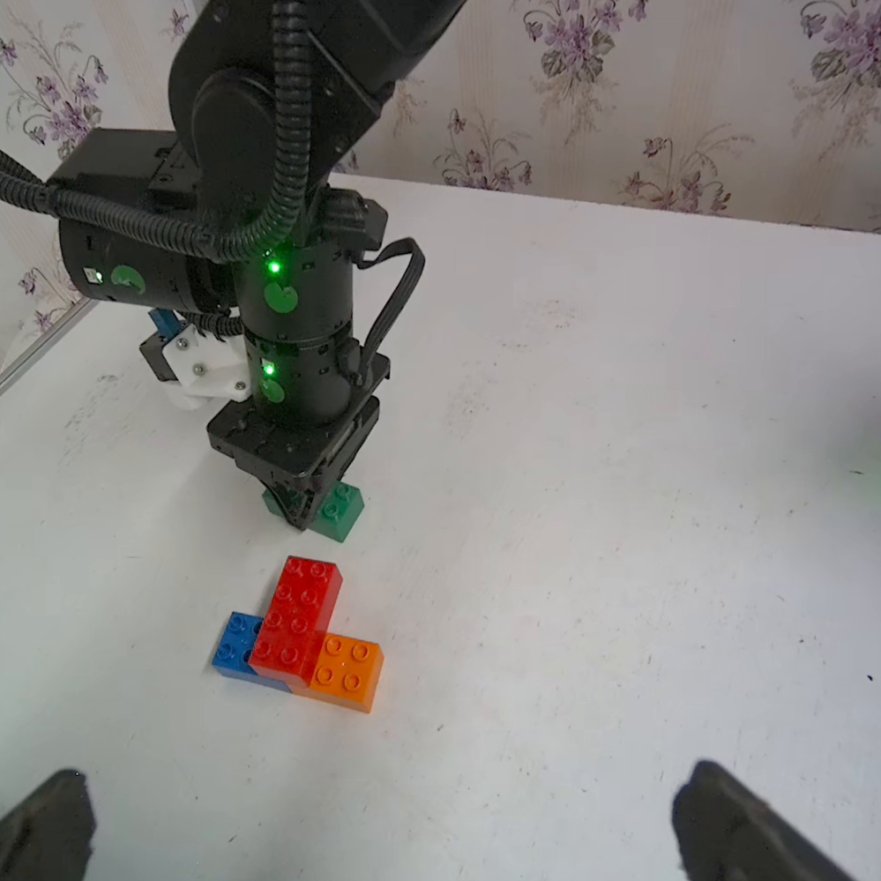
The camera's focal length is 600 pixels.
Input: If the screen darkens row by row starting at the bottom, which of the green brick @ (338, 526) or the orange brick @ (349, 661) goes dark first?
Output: The orange brick
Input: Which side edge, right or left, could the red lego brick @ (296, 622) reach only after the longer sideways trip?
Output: Right
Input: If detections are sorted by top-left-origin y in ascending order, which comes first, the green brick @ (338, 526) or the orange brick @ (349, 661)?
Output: The green brick
